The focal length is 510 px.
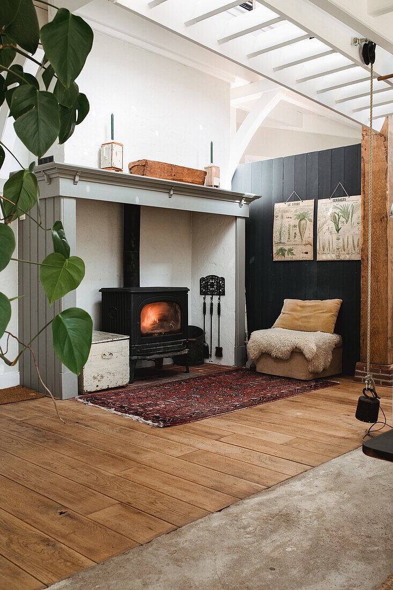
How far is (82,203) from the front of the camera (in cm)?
493

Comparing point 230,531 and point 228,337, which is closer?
point 230,531

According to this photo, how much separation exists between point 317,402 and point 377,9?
2.80 metres

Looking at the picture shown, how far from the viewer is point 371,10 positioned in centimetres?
234

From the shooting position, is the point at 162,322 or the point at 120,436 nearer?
the point at 120,436

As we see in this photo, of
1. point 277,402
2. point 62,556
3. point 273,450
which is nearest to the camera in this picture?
point 62,556

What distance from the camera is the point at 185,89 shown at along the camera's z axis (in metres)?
5.25

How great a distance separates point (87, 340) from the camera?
0.73 metres

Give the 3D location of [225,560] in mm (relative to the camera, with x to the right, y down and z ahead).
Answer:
(100, 915, 1767)

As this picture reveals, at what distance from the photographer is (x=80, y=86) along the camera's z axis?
169 inches

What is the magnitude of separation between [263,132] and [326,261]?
3.89 metres

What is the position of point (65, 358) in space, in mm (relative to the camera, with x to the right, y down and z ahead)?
(-184, 89, 715)

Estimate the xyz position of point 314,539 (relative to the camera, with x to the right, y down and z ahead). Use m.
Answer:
(0.44, 0.91, 1.91)

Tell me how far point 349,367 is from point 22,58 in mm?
3996

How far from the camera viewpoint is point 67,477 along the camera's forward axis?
2.57 meters

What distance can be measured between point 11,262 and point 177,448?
2.41m

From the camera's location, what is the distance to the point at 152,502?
2.27 m

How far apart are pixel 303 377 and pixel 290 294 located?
110cm

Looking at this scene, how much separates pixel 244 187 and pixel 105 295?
86.6 inches

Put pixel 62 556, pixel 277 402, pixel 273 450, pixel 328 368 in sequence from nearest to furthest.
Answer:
1. pixel 62 556
2. pixel 273 450
3. pixel 277 402
4. pixel 328 368

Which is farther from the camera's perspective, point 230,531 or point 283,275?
point 283,275

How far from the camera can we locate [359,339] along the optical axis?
509cm

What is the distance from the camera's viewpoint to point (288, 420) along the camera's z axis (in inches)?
141
